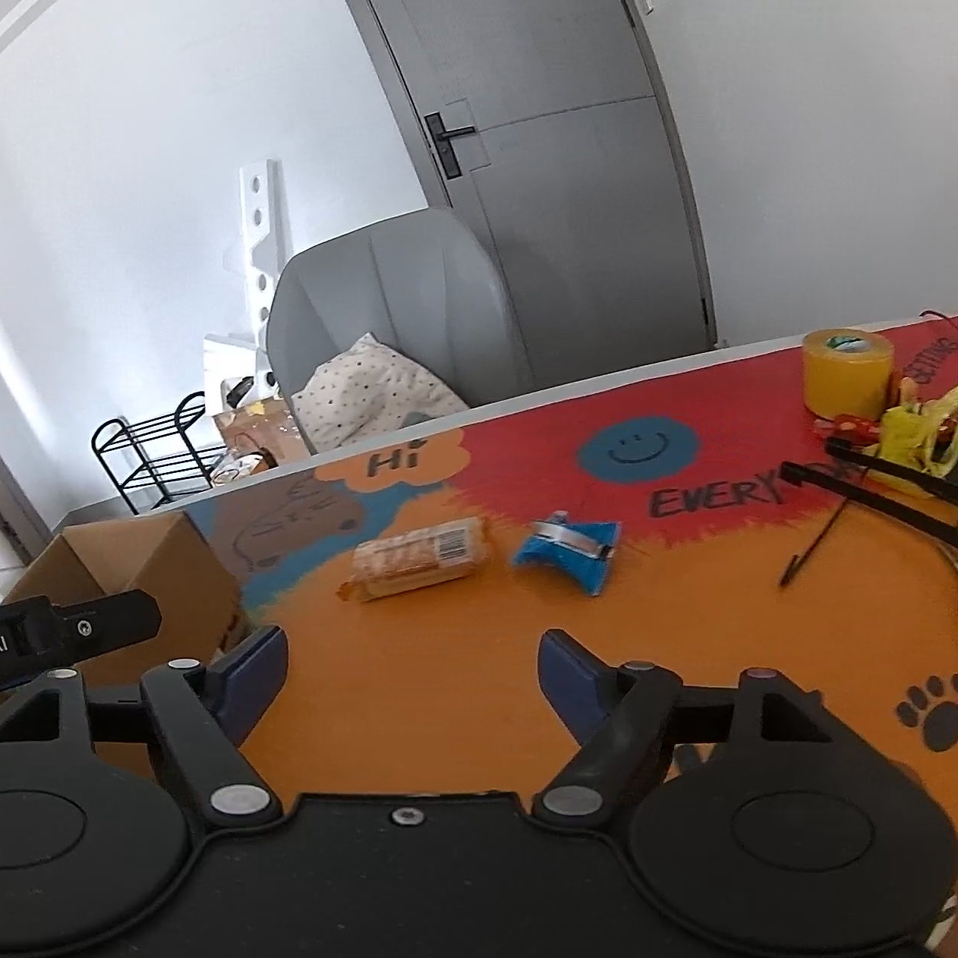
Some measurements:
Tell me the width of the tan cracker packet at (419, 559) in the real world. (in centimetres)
Just about 4 centimetres.
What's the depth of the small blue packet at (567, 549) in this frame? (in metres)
Its depth is about 0.31 metres.
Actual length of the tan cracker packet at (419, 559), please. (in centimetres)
9 centimetres.
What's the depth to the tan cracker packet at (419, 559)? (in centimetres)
The camera is 36 centimetres from the tan cracker packet at (419, 559).
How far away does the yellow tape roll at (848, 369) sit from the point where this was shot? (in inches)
Its depth is about 12 inches.
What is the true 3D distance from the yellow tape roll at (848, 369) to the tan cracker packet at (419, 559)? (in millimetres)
The distance is about 338 millimetres.
